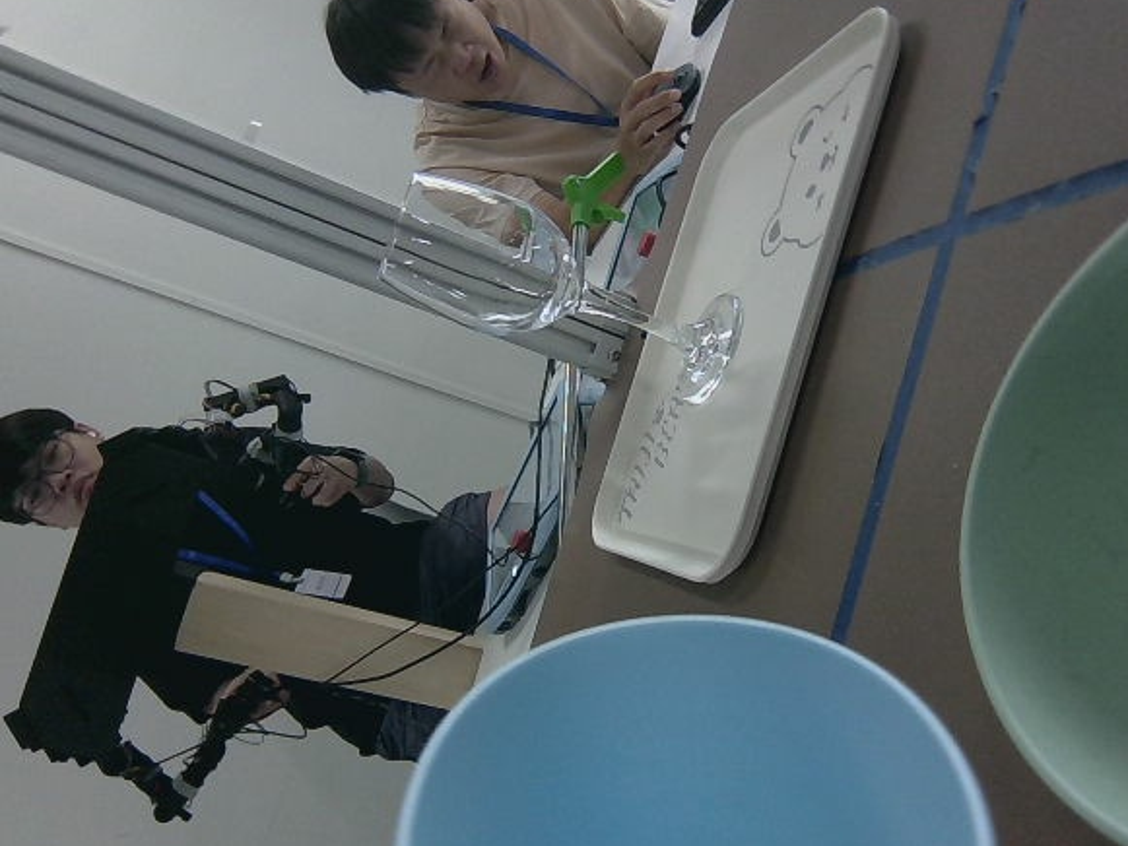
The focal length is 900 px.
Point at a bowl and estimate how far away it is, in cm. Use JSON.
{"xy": [680, 810], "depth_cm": 19.0}
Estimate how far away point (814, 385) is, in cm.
42.1
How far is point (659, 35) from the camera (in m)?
1.56
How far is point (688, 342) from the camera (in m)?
0.55
